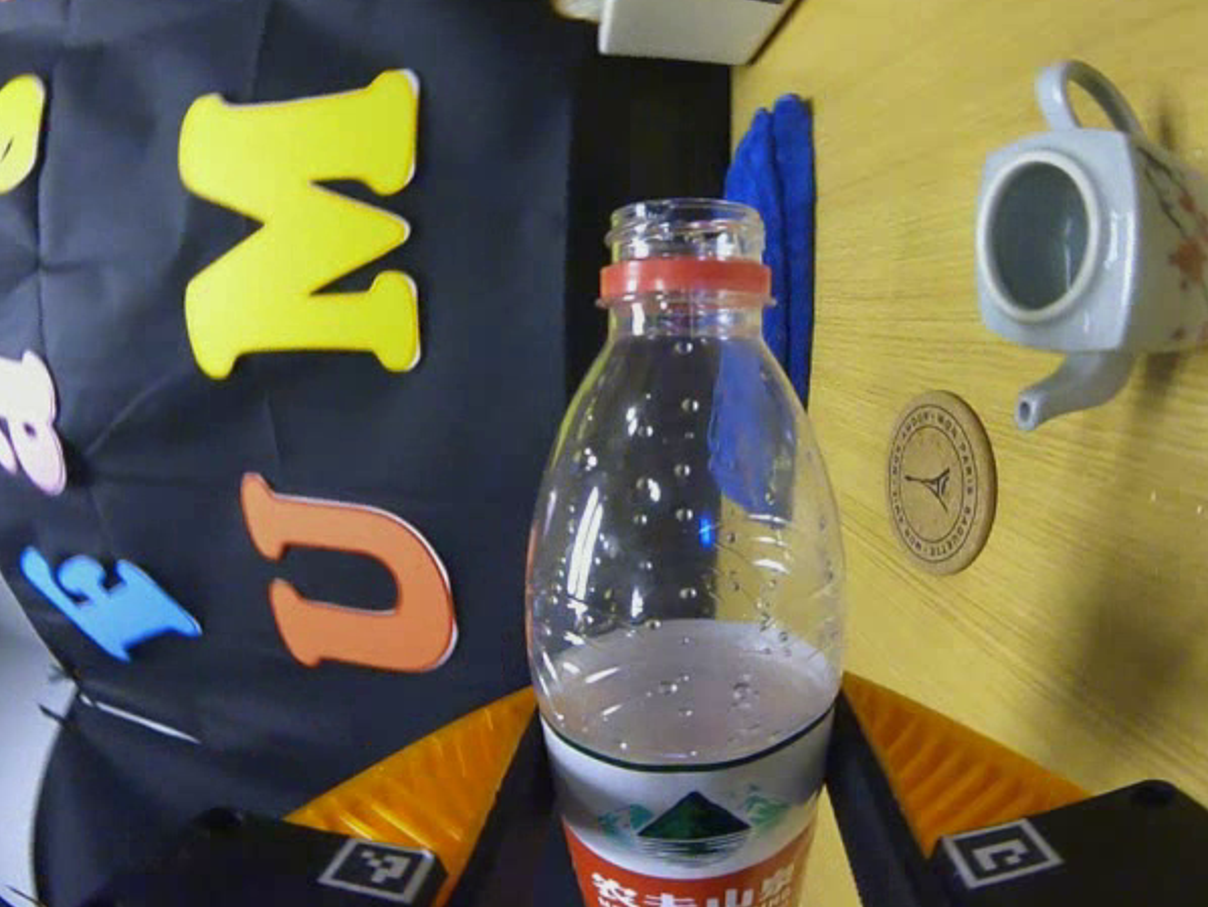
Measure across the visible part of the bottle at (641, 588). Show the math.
Physical size ~ 5.3 cm
Endpoints: (528, 588), (841, 588)
Size in pixels = 841 - 528 = 313 px
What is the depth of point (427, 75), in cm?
53.9
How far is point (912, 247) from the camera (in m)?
0.308
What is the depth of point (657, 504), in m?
0.095
